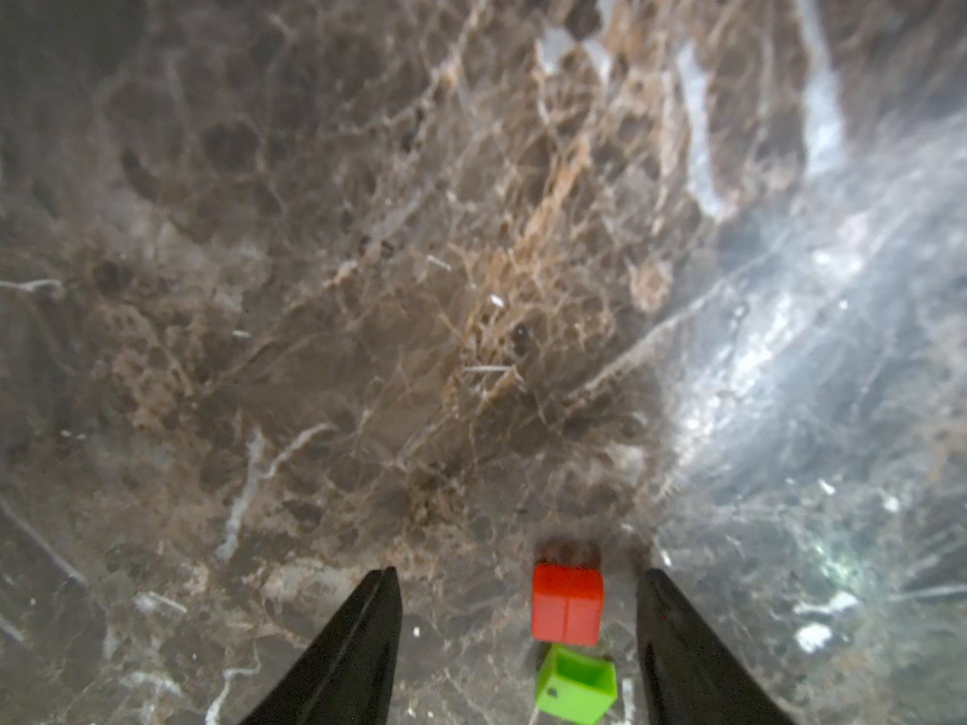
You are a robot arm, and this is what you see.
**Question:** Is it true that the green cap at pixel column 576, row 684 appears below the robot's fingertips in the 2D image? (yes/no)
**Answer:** yes

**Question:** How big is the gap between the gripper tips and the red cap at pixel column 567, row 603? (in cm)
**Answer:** roughly 1.2 centimetres

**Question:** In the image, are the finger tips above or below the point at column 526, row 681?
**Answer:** above

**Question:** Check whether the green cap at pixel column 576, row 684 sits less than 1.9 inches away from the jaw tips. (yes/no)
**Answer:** yes

